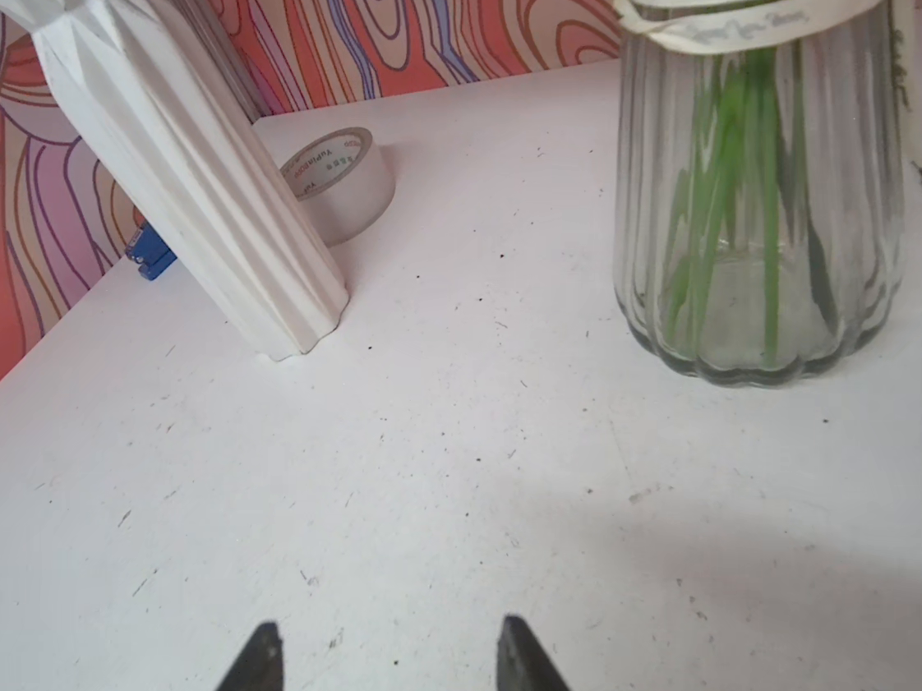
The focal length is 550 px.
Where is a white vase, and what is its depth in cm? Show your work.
Location: (138, 85)
Edges: (119, 183), (235, 101)
Apparent span = √((235 - 119)² + (183 - 101)²) = 142 px
Physical span ≈ 7.8 cm
Distance = focal length · physical span / apparent span = 550 · 7.8 / 142 = 30.2 cm
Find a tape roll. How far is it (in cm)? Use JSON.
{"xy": [341, 181], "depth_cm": 43.1}
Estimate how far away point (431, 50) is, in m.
0.60
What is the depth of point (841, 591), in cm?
17.9
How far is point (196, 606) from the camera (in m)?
0.28
